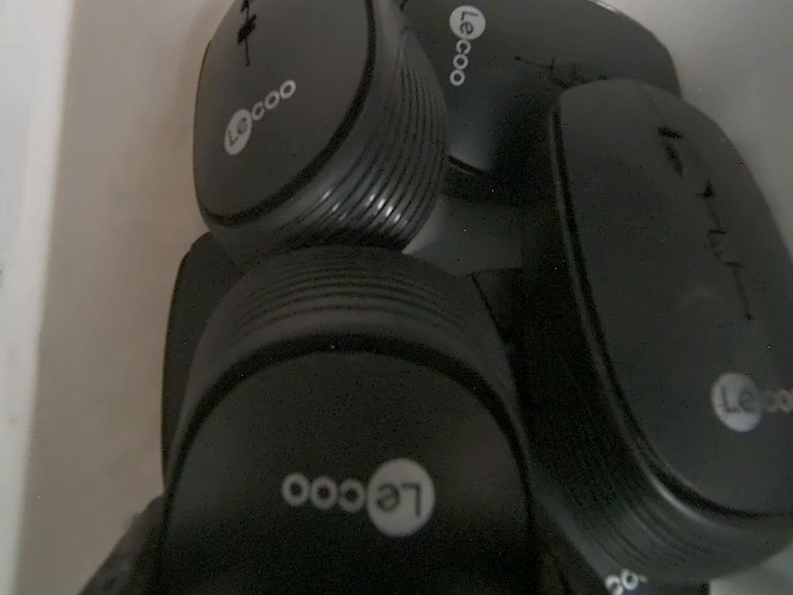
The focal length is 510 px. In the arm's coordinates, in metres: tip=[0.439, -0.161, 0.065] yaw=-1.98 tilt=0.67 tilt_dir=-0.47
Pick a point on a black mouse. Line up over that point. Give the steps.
Black mouse: pixel (347, 413)
Spot straight below the gripper: (337, 517)
Error right in the picture ≈ 0.000 m
Error up in the picture ≈ 0.021 m
Picture right, in the arm's axes = (cos(yaw), sin(yaw)) = (cos(-1.98), sin(-1.98)) = (-0.398, -0.917)
Picture up, in the arm's axes = (-sin(yaw), cos(yaw)) = (0.917, -0.398)
Move = error right × picture right + error up × picture up = 0.000 × (-0.398, -0.917) + 0.021 × (0.917, -0.398) = (0.019, -0.008) m
Goal = tip + move = (0.439, -0.161) + (0.019, -0.008) = (0.458, -0.169) m
Distance to move = √(0.019² + (-0.008)²) = 0.021 m
Lined up to begin with (within 0.02 m)? 0.021 ≥ 0.02, so no
